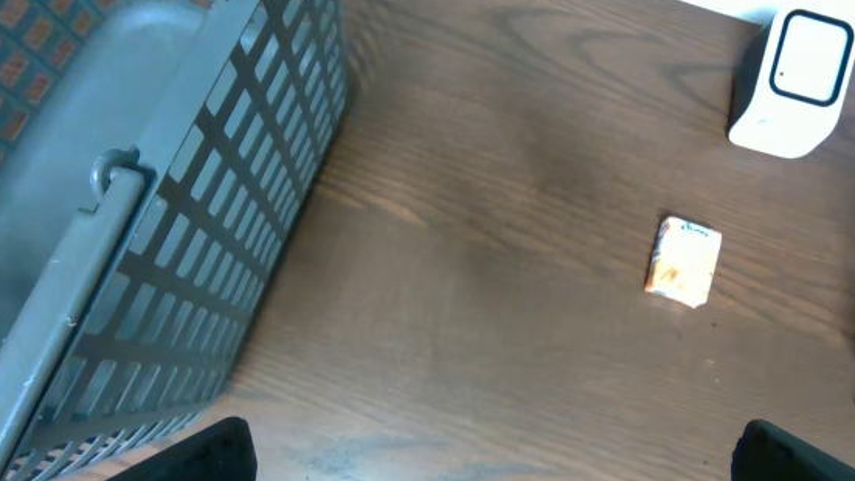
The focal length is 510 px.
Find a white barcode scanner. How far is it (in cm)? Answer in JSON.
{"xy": [792, 75], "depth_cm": 48.0}
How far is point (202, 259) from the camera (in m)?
0.28
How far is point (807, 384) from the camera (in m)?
0.48
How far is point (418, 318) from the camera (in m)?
0.46
